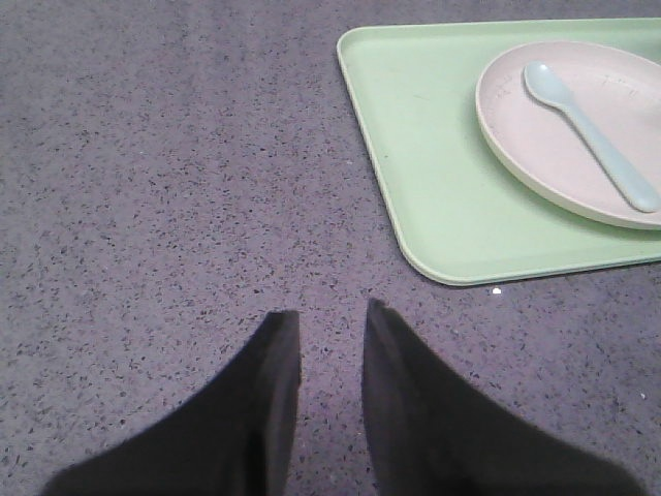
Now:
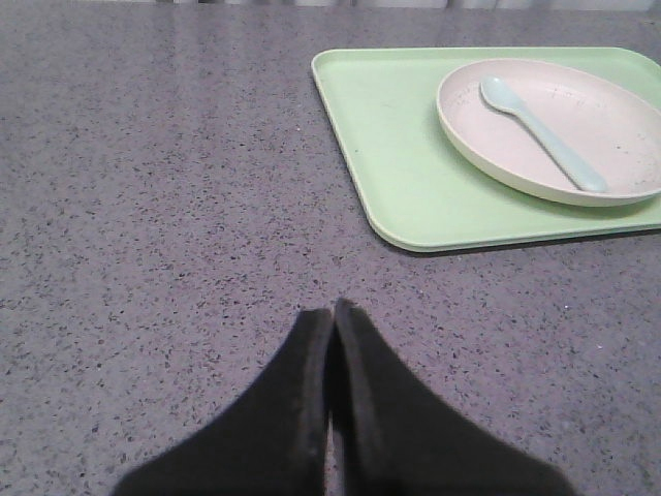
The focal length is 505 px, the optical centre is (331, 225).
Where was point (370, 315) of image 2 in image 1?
hidden
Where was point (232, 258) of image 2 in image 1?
[256, 292]
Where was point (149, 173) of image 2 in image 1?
[165, 187]
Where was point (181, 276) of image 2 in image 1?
[202, 314]
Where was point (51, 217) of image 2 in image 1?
[65, 243]
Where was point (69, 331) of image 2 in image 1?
[90, 381]
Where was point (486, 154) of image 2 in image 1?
[528, 160]
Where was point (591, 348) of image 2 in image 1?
[635, 399]
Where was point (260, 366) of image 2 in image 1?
hidden
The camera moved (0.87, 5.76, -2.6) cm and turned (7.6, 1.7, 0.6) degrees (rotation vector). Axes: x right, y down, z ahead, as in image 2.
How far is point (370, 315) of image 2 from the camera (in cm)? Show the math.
Match in image 1: hidden, so can't triangulate
Estimated depth ≈ 29.1 cm
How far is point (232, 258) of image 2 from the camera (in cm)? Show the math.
Match in image 1: (256, 292)
Lens distortion: small
Corrected for the turn = (256, 292) rotated by (-7.6, -1.7, -0.6) degrees = (239, 363)
Parallax in y = 363 - 258 = 105 px
Pixels from centre = 363 - 225 = 138 px
Depth = (focal length * move down - pixels from centre * move ahead) / parallax = (505 * 5.76 - 138 * (-2.6)) / 105 = (2908.8 - (-358.8)) / 105 = 3267.6 / 105 = 31.1 cm
